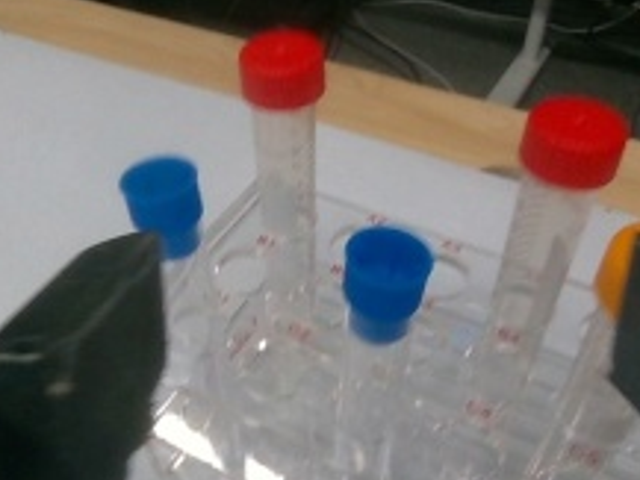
How far is pixel column 352, row 369 from where the picture was taken? Roughly is fine.
0.15 metres.
Can you tell how far pixel column 207, row 39 is from the camera? Roughly is fine.
0.47 metres.
what is distance of pixel column 325, row 186 to the camera
Roughly is fine.
0.32 metres.
